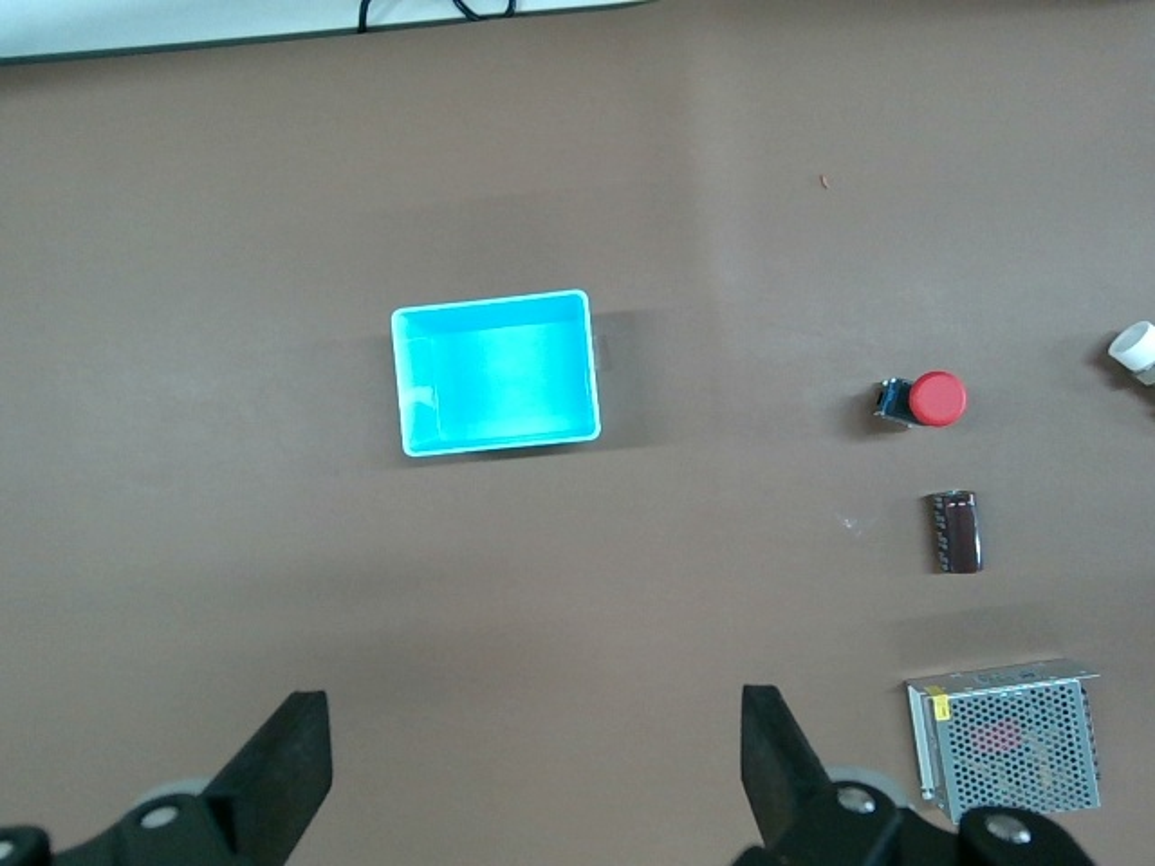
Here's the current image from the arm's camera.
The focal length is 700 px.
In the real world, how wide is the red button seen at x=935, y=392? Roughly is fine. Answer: About 4 centimetres
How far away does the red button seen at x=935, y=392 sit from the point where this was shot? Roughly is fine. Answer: About 48 centimetres
